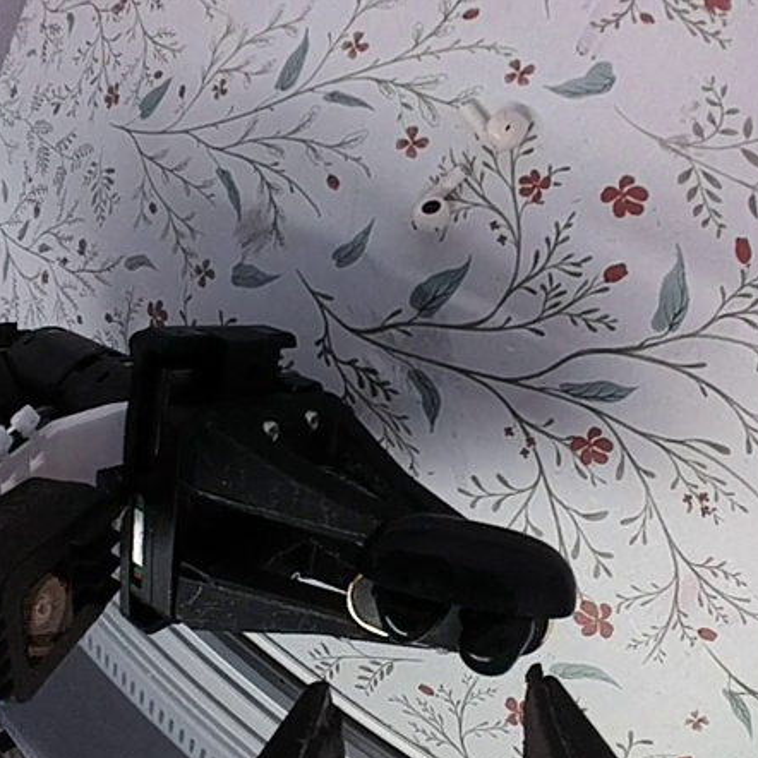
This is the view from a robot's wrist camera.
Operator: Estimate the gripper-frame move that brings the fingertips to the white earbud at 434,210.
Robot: right by 0.4 centimeters / up by 6.2 centimeters / forward by 17.1 centimeters
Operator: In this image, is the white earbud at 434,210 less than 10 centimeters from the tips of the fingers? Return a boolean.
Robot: false
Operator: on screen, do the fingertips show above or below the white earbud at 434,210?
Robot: below
